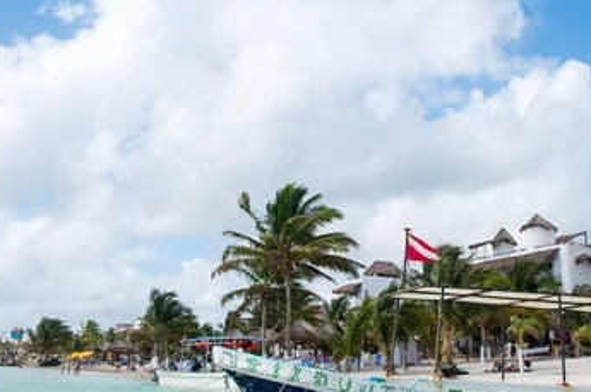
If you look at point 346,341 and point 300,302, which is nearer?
point 346,341

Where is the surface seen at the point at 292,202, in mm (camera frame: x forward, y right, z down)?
(36944, -143, 355)

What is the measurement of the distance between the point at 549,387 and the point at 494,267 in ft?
129

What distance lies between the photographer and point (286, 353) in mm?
35556

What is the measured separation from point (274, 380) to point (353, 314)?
81.0 feet

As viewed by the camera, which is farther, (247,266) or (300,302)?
(300,302)

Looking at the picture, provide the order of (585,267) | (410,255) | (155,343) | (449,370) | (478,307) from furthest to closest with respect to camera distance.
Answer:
(155,343)
(585,267)
(478,307)
(449,370)
(410,255)

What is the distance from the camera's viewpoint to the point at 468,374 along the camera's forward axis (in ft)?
113

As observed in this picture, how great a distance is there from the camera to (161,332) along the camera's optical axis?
2646 inches

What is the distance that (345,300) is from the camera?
4639cm

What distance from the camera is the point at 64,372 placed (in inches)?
3225

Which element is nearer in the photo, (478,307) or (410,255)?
(410,255)

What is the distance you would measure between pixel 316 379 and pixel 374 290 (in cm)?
4376

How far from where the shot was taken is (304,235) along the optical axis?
36.5 m

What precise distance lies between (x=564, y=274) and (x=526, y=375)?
20.9 meters

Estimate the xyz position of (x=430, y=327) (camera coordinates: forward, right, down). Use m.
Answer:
(38.30, 7.18, 7.00)

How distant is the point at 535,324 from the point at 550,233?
869 inches

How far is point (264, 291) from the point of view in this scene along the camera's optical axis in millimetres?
39488

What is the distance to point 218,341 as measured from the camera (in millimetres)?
48796

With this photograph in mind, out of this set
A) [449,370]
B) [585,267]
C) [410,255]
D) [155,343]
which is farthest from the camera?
[155,343]

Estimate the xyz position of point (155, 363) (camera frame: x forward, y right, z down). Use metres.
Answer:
(58.36, -10.92, 13.16)

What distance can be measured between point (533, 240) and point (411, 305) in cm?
2563

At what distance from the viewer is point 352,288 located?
60.3 meters
